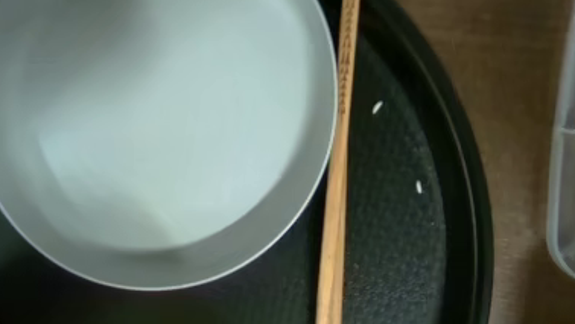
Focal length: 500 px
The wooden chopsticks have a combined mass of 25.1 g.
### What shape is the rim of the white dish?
Round

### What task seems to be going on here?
Dishes and utensils on a tray seem to be being set out or cleared away.

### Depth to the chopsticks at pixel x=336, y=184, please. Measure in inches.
9.2 inches

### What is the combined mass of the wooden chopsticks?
The wooden chopsticks have a combined mass of 25.1 g.

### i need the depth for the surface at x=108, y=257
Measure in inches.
9.7 inches

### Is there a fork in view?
No, there isn't

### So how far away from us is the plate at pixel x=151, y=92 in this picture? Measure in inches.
10.1 inches

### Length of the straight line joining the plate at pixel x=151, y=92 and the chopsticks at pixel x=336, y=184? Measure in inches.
4.3 inches

